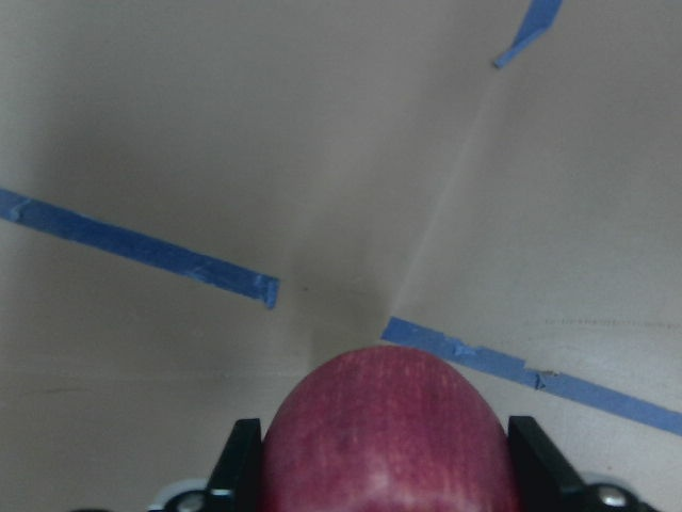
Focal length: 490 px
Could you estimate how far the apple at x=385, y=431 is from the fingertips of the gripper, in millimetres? 38 millimetres.
